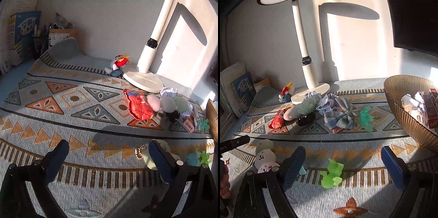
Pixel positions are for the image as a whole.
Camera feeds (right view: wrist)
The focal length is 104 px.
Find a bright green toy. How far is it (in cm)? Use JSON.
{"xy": [332, 173], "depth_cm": 13.4}
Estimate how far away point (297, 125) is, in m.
0.25
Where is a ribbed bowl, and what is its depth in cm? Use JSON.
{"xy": [408, 122], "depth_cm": 11.4}
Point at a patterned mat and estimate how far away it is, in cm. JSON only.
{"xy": [375, 161], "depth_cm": 15.3}
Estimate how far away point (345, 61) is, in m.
0.38
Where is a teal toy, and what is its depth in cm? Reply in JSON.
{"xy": [366, 118], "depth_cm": 18.1}
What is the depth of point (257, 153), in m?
0.16
